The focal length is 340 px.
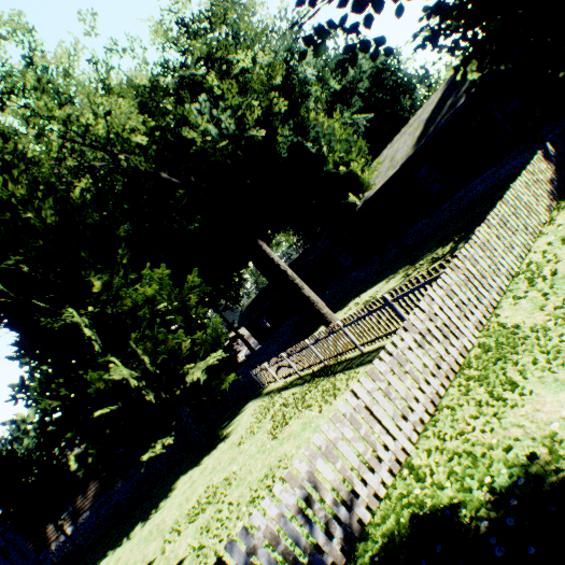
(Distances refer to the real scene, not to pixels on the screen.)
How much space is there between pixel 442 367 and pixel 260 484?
5.30 metres

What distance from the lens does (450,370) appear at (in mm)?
5720

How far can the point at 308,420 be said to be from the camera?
31.2 feet

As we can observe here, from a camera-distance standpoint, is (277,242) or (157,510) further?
(277,242)

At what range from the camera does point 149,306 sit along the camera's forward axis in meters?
15.9

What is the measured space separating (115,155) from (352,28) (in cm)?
2075

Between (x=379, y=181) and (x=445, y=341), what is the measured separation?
61.1 ft

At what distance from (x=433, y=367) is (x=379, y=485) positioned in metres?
2.11

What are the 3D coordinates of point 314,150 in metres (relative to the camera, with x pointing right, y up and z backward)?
(2.13, 8.64, -23.16)

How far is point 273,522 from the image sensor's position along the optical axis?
3.88 meters

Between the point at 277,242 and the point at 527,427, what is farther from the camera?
the point at 277,242

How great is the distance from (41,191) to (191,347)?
1061cm

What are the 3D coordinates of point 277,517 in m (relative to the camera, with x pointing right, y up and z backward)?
(-0.06, -2.75, -3.88)

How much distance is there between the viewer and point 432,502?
385 cm

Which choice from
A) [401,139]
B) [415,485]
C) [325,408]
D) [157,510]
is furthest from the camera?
[401,139]

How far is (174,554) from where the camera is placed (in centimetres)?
833

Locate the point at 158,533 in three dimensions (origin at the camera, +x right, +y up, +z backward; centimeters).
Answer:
(-407, -826, -1093)

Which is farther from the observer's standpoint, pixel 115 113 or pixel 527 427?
pixel 115 113

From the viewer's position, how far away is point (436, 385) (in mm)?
5487

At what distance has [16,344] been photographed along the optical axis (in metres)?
16.5

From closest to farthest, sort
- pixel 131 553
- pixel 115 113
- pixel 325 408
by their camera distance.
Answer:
1. pixel 325 408
2. pixel 131 553
3. pixel 115 113

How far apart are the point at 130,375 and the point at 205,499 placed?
5870 millimetres

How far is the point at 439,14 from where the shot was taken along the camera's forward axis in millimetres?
2927
